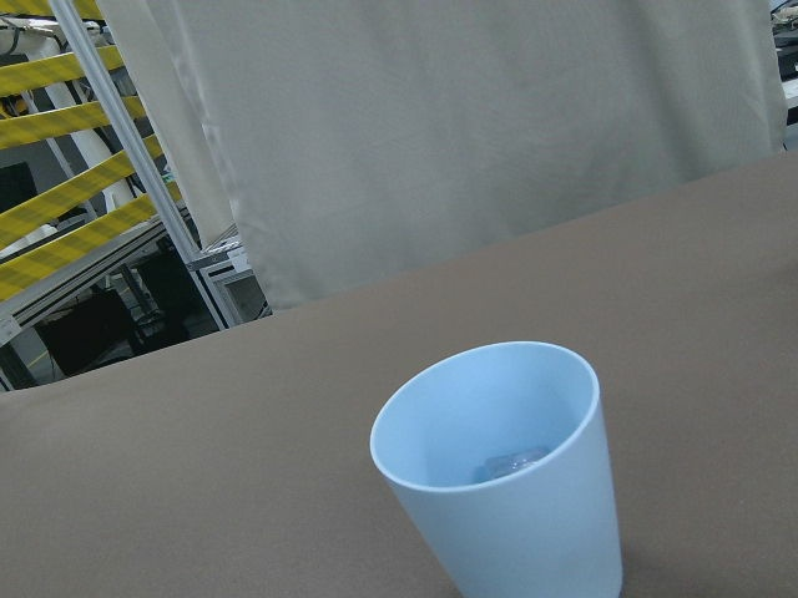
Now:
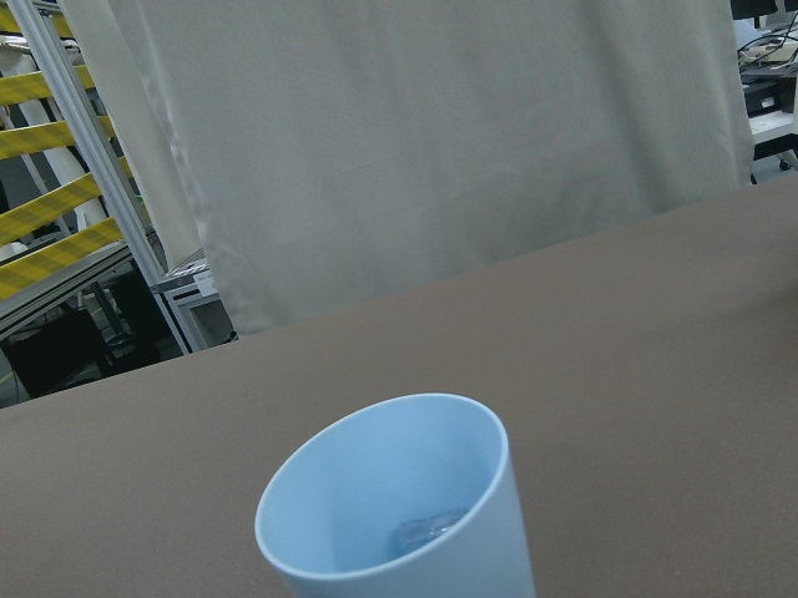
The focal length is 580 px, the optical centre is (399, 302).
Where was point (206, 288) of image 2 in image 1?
[240, 264]
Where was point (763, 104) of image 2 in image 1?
[795, 67]
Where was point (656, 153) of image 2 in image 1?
[687, 120]
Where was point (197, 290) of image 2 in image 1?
[232, 267]
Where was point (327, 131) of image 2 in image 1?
[356, 106]
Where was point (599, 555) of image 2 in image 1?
[665, 488]
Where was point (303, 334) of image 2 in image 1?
[351, 303]
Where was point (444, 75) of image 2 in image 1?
[472, 46]
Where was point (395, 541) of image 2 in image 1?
[480, 476]
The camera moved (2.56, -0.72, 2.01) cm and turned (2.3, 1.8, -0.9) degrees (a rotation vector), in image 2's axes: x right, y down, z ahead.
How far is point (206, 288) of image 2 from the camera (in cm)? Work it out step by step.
Match in image 1: (240, 264)
Lens distortion: small
Without the rotation = (240, 264) rotated by (-2.3, -1.8, 0.9) degrees = (221, 284)
Parallax in x = 221 - 206 = 15 px
Pixels from centre = 221 - 399 = -178 px
Depth = (focal length * move right - pixels from centre * move ahead) / parallax = (580 * 2.56 - (-178) * 2.01) / 15 = (1484.8 - (-357.78)) / 15 = 1842.58 / 15 = 122.8 cm
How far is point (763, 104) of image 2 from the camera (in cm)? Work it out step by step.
Match in image 1: (795, 67)
Lens distortion: small
Without the rotation = (795, 67) rotated by (-2.3, -1.8, 0.9) degrees = (767, 104)
Parallax in x = 767 - 763 = 4 px, too small to triangulate
Depth: about 113.7 cm
